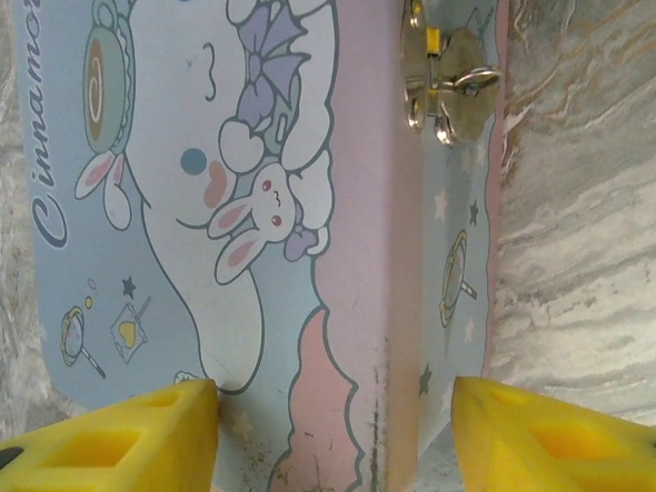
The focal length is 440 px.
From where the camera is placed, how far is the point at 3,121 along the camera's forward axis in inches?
13.07

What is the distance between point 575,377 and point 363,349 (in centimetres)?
8.1

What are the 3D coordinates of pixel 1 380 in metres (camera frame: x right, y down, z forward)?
(-0.298, 0.123, 0.396)

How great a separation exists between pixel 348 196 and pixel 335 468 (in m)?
0.048

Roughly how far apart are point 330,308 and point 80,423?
0.045 metres

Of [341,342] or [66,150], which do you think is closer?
[341,342]

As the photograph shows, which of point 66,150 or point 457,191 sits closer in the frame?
point 457,191

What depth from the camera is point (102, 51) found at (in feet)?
0.338

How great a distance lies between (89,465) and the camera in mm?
70

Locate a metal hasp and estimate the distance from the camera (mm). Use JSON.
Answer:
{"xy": [439, 78], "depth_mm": 77}

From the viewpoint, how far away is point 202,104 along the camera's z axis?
0.086 metres

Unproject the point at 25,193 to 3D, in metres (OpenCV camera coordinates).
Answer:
(-0.226, -0.039, 0.322)

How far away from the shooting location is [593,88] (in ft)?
0.360

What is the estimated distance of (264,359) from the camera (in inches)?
3.26

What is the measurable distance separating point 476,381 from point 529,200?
60 mm

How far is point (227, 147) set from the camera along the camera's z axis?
8.4 centimetres

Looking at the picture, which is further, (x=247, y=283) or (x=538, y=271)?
(x=538, y=271)

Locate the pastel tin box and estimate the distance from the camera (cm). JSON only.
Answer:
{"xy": [246, 194], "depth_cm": 8.2}

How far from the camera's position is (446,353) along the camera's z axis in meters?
0.093
